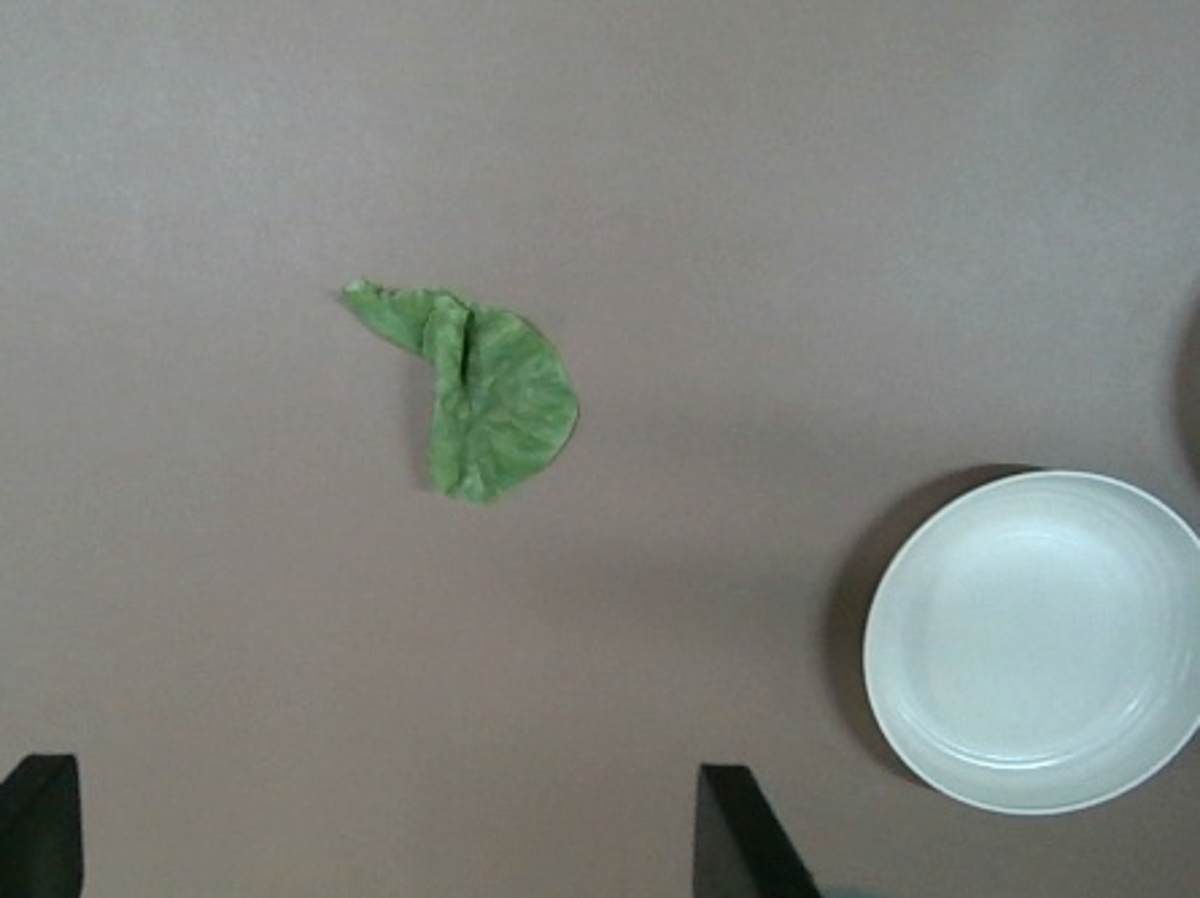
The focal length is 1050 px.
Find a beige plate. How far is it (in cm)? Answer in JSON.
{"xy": [1042, 640], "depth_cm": 59.1}
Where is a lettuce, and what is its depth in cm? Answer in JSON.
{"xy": [502, 405], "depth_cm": 58.1}
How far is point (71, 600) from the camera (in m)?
0.611
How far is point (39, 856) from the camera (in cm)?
13.6
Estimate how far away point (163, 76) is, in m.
0.566
